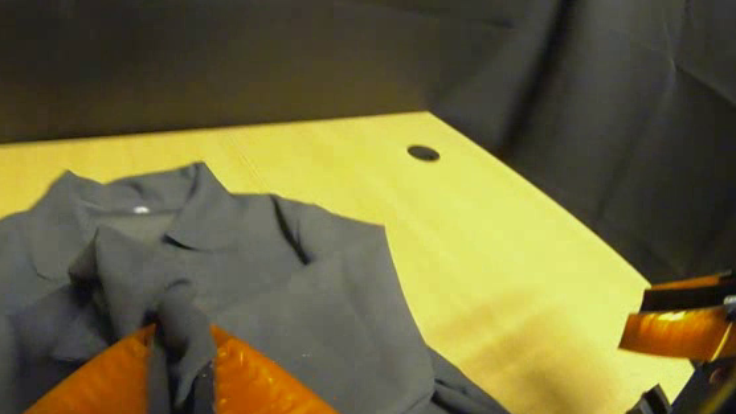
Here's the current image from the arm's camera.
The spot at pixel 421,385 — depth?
The spot at pixel 421,385 has a depth from the camera of 12.8 in.
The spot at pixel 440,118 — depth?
The spot at pixel 440,118 has a depth from the camera of 32.5 in.
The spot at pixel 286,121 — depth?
The spot at pixel 286,121 has a depth from the camera of 24.4 in.
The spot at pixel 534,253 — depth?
The spot at pixel 534,253 has a depth from the camera of 21.0 in.
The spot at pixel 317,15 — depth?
The spot at pixel 317,15 has a depth from the camera of 19.5 in.
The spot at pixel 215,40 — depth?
The spot at pixel 215,40 has a depth from the camera of 17.6 in.
